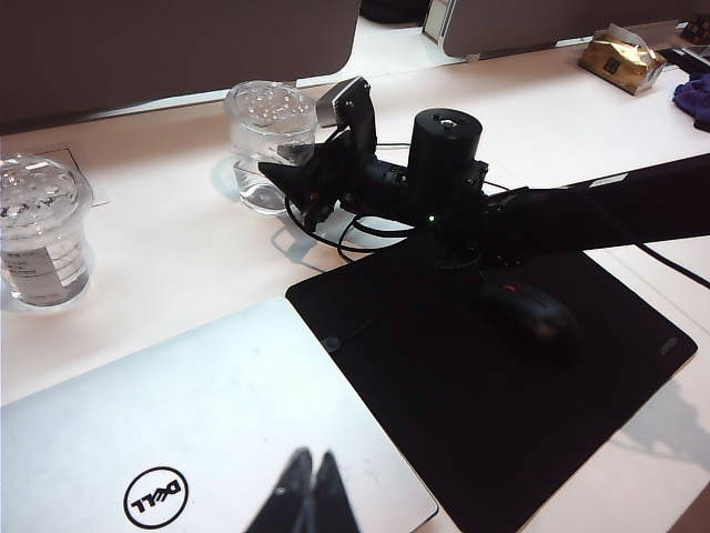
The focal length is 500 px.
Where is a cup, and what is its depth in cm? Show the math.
Pixel: (270, 146)
Edges: (231, 151), (314, 142)
Size in pixels = √((314 - 231)² + (151 - 142)²) = 83 px
Real size ≈ 8.6 cm
Depth = focal length · real size / size in pixels = 500 · 8.6 / 83 = 51.8 cm
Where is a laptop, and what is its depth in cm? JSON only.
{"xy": [166, 444], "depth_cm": 36.3}
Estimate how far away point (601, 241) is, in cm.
39.9
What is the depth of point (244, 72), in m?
0.688
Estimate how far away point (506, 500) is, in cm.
39.8
